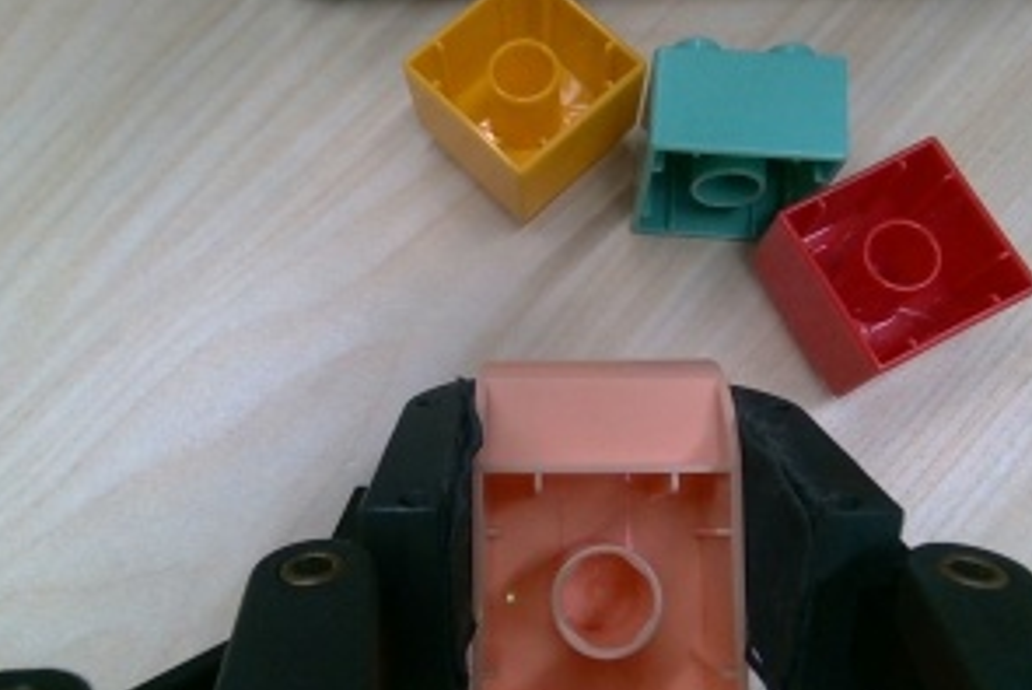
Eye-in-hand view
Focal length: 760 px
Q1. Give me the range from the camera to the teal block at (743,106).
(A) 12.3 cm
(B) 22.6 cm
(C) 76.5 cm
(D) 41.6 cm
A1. (A)

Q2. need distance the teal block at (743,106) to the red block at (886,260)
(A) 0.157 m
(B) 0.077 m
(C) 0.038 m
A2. (C)

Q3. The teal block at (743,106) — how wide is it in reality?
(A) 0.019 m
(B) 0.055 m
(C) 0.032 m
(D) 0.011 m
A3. (C)

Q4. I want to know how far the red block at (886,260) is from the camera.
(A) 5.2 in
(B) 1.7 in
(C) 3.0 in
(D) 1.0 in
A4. (A)

